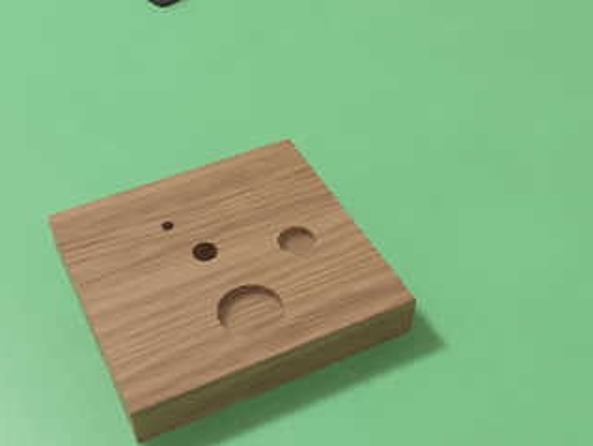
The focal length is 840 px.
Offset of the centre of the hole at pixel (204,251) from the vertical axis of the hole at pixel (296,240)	1.5 inches
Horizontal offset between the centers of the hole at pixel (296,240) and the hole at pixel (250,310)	1.7 inches
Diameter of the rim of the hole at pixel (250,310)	1.1 inches
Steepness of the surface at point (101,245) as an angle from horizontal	0°
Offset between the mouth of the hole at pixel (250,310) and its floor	0.2 inches
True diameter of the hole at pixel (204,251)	0.4 inches
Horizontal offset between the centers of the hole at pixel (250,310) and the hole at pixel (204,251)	1.5 inches
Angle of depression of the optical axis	45°
